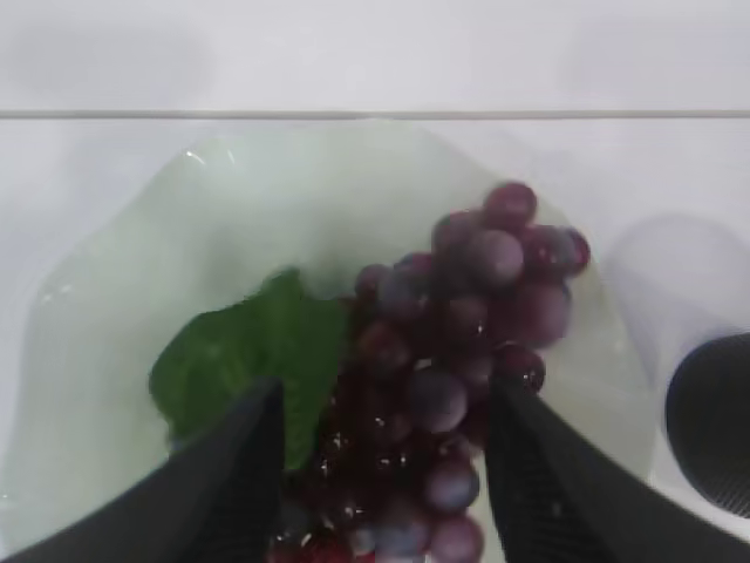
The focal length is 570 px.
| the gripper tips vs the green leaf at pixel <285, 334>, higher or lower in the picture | lower |
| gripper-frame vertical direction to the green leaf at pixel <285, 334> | down |
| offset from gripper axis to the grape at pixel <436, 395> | right 1.6 centimeters and down 2.7 centimeters |
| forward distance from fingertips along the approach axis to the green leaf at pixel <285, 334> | 7.9 centimeters |
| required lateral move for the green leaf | left |
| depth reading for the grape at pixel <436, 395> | 17.3 centimeters |
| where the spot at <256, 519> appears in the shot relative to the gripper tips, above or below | below |
